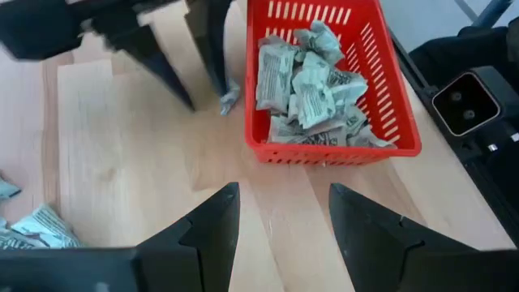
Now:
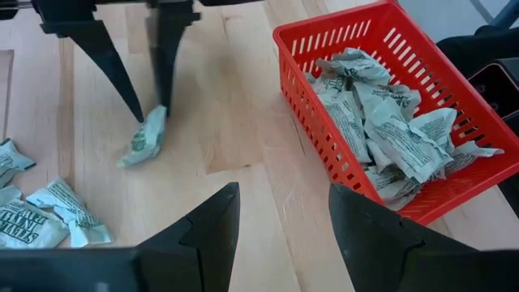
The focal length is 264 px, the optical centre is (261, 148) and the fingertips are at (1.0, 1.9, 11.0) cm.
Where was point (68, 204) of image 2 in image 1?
[54, 231]
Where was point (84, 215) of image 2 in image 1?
[70, 241]
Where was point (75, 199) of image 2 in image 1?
[60, 226]
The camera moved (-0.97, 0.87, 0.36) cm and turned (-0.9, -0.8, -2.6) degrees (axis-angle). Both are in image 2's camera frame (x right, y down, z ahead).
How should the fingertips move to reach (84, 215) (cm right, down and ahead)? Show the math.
Match in image 1: (70, 241)
Lens distortion: small
Without the rotation = (70, 241) rotated by (0.9, 0.8, 2.6) degrees = (73, 227)
Shift in y = 227 - 215 = 12 px
Pixels from centre = 227 - 148 = 79 px
Depth = (focal length * move down - pixels from centre * move ahead) / shift = (264 * 0.87 - 79 * 0.36) / 12 = (229.68 - 28.44) / 12 = 201.24 / 12 = 16.8 cm
Right of the camera = (x - centre x) * depth / focal length = (84 - 261) * 16.8 / 264 = -11.3 cm
Down from the camera = (y - centre y) * depth / focal length = (215 - 148) * 16.8 / 264 = 4.3 cm
Offset = (right, down, depth) - fingertips = (-11.3, 4.3, 16.8) - (1.0, 1.9, 11.0) = (-12.3, 2.4, 5.8) cm
Would closing now pinch that exact spot? no
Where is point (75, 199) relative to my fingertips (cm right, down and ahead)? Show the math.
Match in image 1: (60, 226)
Lens distortion: small
Without the rotation = (60, 226) rotated by (0.9, 0.8, 2.6) degrees = (63, 212)
Shift in y = 212 - 199 = 13 px
Pixels from centre = 212 - 148 = 64 px
Depth = (focal length * move down - pixels from centre * move ahead) / shift = (264 * 0.87 - 64 * 0.36) / 13 = (229.68 - 23.04) / 13 = 206.64 / 13 = 15.9 cm
Right of the camera ~ -11.4 cm
Down from the camera ~ 3.2 cm
Offset = (right, down, depth) - fingertips = (-11.4, 3.2, 15.9) - (1.0, 1.9, 11.0) = (-12.4, 1.3, 4.9) cm
Would closing now pinch that exact spot? no
